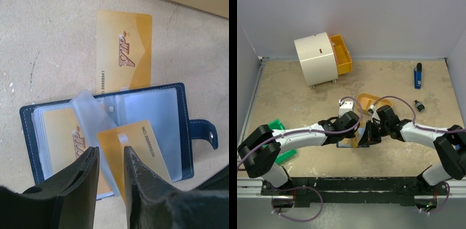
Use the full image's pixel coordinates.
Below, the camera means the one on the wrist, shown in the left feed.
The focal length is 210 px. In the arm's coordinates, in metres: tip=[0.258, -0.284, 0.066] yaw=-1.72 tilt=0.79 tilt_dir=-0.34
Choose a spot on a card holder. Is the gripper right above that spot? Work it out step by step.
Card holder: pixel (185, 128)
Where the gripper would land: (108, 147)
Error right in the image ≈ 0.086 m
Error up in the image ≈ 0.009 m
Image right, in the arm's axes = (cos(yaw), sin(yaw)) = (cos(-1.72), sin(-1.72)) = (-0.149, -0.989)
Image up, in the arm's axes = (-sin(yaw), cos(yaw)) = (0.989, -0.149)
Move = error right * image right + error up * image up = 0.086 * (-0.149, -0.989) + 0.009 * (0.989, -0.149) = (-0.004, -0.086) m
Target = tip + move = (0.258, -0.284) + (-0.004, -0.086) = (0.254, -0.370) m
Length of the move = sqrt((-0.004)^2 + (-0.086)^2) = 0.086 m
Lined up (within 0.02 m)? 0.086 >= 0.02, so no
